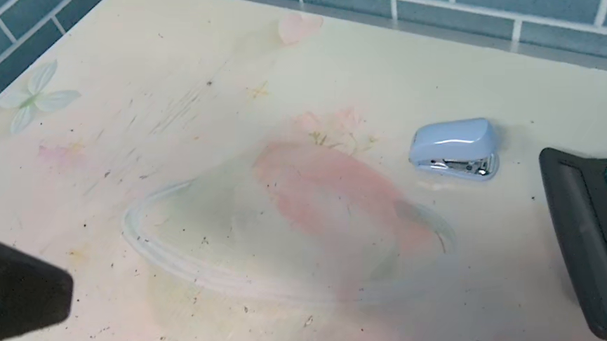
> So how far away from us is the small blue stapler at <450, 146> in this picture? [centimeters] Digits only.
34.0
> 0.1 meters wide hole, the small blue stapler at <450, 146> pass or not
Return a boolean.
true
